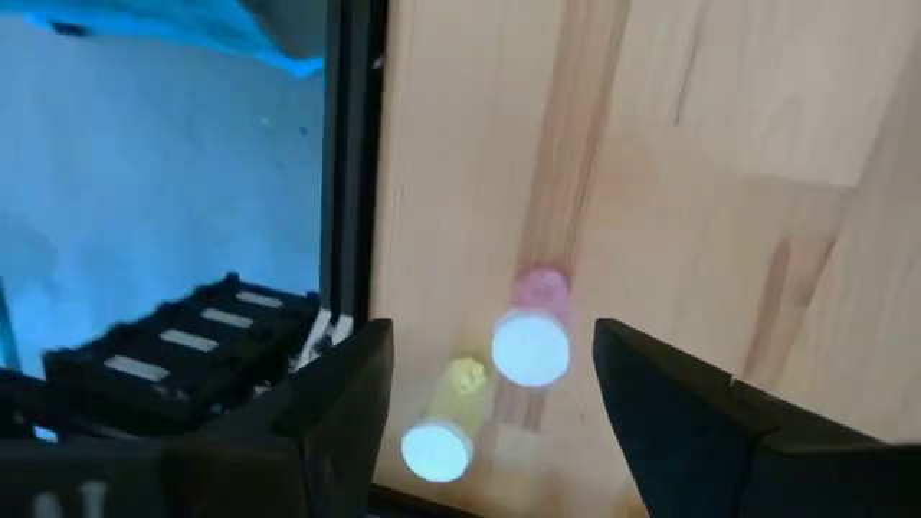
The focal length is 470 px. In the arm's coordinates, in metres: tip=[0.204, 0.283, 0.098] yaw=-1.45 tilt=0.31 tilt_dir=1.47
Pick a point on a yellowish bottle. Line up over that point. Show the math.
Yellowish bottle: pixel (439, 433)
Spot straight below the gripper: (556, 232)
Error right in the image ≈ -0.031 m
Error up in the image ≈ -0.061 m
Image right, in the arm's axes = (cos(yaw), sin(yaw)) = (cos(-1.45), sin(-1.45)) = (0.121, -0.993)
Image up, in the arm's axes = (-sin(yaw), cos(yaw)) = (0.993, 0.121)
Move = error right · image right + error up · image up = -0.031 · (0.121, -0.993) + (-0.061) · (0.993, 0.121) = (-0.064, 0.023) m
Target = tip + move = (0.204, 0.283) + (-0.064, 0.023) = (0.140, 0.306) m
Length of the move = √((-0.064)² + 0.023²) = 0.068 m
Lined up before the move (within 0.02 m)? 0.068 ≥ 0.02, so no
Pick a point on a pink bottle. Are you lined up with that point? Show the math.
Pink bottle: pixel (533, 338)
Spot straight below the gripper: (556, 232)
Error right in the image ≈ 0.001 m
Error up in the image ≈ -0.019 m
Image right, in the arm's axes = (cos(yaw), sin(yaw)) = (cos(-1.45), sin(-1.45)) = (0.121, -0.993)
Image up, in the arm's axes = (-sin(yaw), cos(yaw)) = (0.993, 0.121)
Move = error right · image right + error up · image up = 0.001 · (0.121, -0.993) + (-0.019) · (0.993, 0.121) = (-0.019, -0.003) m
Target = tip + move = (0.204, 0.283) + (-0.019, -0.003) = (0.185, 0.280) m
Length of the move = √((-0.019)² + (-0.003)²) = 0.019 m
Lined up (within 0.02 m)? 0.019 < 0.02, so yes
